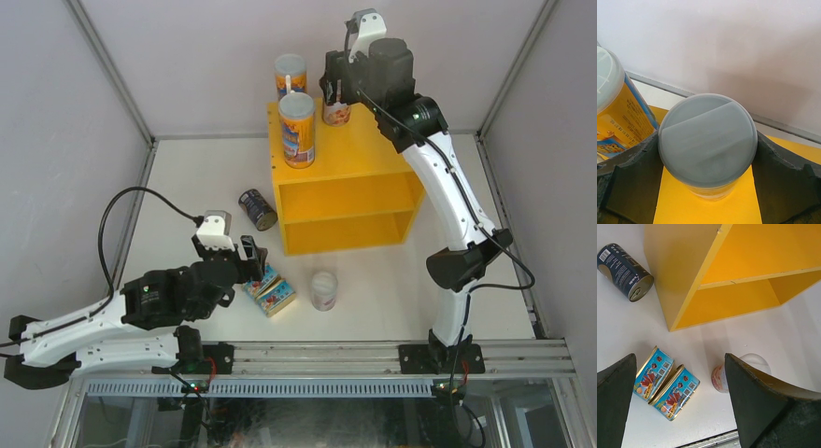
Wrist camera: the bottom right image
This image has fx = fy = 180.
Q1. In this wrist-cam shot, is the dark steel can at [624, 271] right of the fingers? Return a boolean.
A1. false

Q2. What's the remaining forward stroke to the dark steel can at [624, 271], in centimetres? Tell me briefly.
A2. 25.5 cm from the fingertips.

